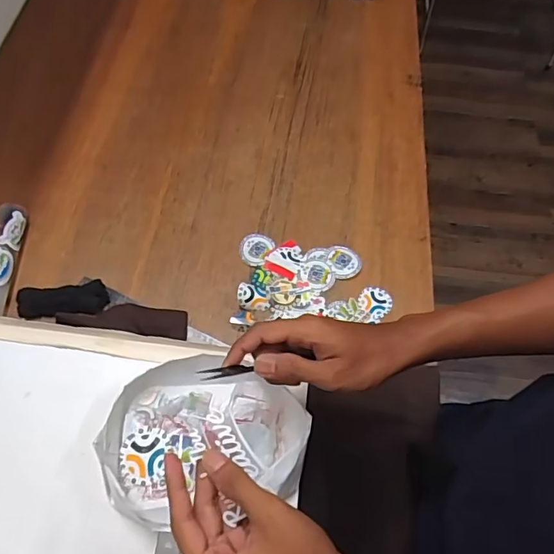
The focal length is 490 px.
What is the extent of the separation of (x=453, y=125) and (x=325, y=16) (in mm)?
1043

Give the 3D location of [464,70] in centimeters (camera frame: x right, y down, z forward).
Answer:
(82.5, -91.4, 209.7)

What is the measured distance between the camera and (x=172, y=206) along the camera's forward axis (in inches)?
33.39

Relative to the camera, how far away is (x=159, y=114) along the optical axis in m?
0.967

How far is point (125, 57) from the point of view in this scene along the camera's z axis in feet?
3.340

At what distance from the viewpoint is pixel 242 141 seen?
0.939 m

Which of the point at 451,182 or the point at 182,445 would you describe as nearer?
the point at 182,445

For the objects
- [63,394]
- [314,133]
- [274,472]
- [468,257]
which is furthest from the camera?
[468,257]

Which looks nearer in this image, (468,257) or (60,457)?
(60,457)

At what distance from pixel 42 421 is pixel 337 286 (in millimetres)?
457

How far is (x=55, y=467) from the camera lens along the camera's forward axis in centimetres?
51.1

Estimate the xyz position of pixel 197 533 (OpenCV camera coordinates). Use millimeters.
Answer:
(-55, 176, 343)

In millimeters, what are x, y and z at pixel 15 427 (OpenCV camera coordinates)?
(-275, 158, 523)

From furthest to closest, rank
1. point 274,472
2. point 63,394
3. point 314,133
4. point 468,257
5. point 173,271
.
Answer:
1. point 468,257
2. point 314,133
3. point 173,271
4. point 63,394
5. point 274,472

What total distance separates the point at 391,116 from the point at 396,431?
607mm

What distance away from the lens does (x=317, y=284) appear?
789 millimetres

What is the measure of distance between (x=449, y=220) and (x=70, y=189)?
136.3 cm

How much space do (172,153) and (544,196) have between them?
5.172 ft

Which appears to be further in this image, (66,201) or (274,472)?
(66,201)

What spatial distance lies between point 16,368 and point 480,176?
1.797 metres

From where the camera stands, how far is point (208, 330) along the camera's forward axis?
29.96 inches

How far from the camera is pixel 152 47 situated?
103.1cm

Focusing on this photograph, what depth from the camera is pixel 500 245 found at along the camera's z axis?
5.777 ft
